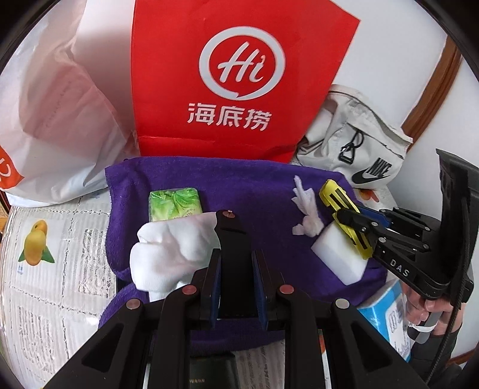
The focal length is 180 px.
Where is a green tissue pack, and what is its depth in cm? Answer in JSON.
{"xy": [175, 203], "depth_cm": 18.7}
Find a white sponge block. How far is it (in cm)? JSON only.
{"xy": [338, 260], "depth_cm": 20.0}
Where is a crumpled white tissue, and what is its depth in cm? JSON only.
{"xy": [307, 215], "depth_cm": 24.3}
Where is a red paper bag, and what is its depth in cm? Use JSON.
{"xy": [236, 75], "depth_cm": 14.9}
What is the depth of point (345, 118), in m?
0.233
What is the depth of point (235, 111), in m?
0.187
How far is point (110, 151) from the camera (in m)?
0.178
